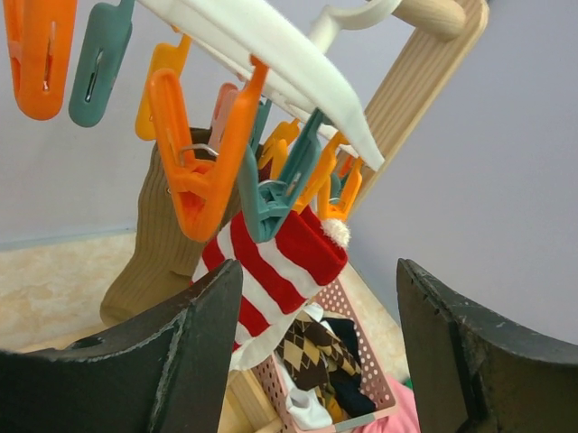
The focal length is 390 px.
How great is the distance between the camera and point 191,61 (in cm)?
54.7

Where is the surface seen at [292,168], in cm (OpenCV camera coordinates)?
(0.2, -2.1, 16.7)

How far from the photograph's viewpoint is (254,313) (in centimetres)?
24.2

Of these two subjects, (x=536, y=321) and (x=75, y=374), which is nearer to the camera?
(x=75, y=374)

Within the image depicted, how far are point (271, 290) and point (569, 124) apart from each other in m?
0.729

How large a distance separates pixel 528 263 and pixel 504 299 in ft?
0.307

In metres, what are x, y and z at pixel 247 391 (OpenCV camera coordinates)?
(-0.059, 0.255, 0.572)

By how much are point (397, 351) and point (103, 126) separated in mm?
710

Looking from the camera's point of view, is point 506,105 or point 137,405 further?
point 506,105

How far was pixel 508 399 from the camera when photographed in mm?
58

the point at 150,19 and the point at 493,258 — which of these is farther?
the point at 493,258

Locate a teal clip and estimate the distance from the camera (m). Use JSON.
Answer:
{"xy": [268, 193], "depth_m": 0.169}

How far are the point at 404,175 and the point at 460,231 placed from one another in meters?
0.189

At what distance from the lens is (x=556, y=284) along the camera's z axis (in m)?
0.719

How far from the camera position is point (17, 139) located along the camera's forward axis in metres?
0.516

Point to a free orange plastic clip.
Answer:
(191, 158)

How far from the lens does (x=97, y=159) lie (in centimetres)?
60.0

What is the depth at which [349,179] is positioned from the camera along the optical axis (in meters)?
0.270

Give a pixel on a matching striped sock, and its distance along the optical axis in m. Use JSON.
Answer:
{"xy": [281, 262], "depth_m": 0.219}

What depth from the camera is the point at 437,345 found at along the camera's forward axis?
9.4 cm
